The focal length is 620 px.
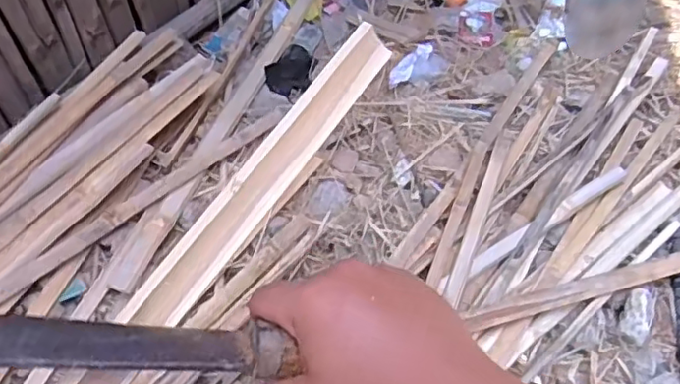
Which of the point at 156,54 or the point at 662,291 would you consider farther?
the point at 156,54

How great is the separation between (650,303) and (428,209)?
1.066ft

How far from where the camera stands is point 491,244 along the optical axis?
89.5 cm

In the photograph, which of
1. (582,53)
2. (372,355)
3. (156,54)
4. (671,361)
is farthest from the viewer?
(582,53)

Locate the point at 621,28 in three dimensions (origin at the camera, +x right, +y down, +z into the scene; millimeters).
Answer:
(568, -330, 1256)

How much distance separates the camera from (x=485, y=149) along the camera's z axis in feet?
3.249

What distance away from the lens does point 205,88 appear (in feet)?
3.343

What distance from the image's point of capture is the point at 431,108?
1.097m

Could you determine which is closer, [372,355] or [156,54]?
[372,355]

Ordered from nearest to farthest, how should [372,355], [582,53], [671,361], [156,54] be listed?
[372,355] < [671,361] < [156,54] < [582,53]

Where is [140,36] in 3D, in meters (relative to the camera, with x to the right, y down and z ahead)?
(-0.344, -0.266, 1.071)

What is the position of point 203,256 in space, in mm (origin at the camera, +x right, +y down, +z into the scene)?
(-77, 36, 351)

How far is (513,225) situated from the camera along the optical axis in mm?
916

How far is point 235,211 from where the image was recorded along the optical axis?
36.0 cm

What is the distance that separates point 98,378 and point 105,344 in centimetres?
2.9

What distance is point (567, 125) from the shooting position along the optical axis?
1069 millimetres

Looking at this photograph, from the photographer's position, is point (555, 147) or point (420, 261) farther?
point (555, 147)

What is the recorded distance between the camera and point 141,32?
1.075 metres

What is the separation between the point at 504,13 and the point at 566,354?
0.753 m

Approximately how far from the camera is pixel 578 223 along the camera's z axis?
0.925 metres

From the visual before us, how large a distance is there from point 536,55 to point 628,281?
0.529 meters

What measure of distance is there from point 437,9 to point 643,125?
0.467 metres

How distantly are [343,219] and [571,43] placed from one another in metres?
0.629
